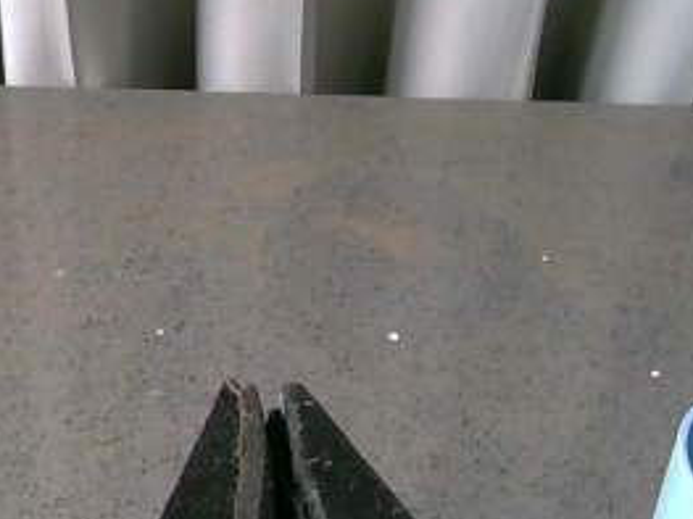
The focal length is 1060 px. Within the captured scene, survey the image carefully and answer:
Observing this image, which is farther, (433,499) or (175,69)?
(175,69)

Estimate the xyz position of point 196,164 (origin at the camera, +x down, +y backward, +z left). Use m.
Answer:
(-0.056, -0.617, 0.089)

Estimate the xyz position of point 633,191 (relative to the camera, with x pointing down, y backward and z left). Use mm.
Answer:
(-41, -640, -162)

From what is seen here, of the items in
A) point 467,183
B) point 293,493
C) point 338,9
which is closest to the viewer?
point 293,493

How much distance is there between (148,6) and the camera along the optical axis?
67.1 cm

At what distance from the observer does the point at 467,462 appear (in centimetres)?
44.6

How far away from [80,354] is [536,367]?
0.206 meters

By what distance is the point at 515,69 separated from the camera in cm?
71.1

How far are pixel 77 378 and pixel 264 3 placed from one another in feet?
0.999

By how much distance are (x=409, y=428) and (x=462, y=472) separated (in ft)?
0.098

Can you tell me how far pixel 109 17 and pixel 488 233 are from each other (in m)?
0.275

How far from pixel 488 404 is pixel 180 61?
0.356 m

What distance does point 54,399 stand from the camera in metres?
0.444

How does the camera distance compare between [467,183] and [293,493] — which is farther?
[467,183]

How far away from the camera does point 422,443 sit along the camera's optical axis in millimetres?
451

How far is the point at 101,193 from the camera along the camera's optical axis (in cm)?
57.9

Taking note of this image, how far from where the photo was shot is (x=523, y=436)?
0.462m

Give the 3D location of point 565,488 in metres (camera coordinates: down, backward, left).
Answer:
(0.090, -0.442, -0.084)

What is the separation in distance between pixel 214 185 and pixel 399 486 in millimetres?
234

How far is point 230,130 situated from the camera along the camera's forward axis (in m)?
0.654

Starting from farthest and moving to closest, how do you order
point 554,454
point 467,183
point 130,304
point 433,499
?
point 467,183
point 130,304
point 554,454
point 433,499

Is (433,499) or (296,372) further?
(296,372)

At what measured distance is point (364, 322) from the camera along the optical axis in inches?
20.15
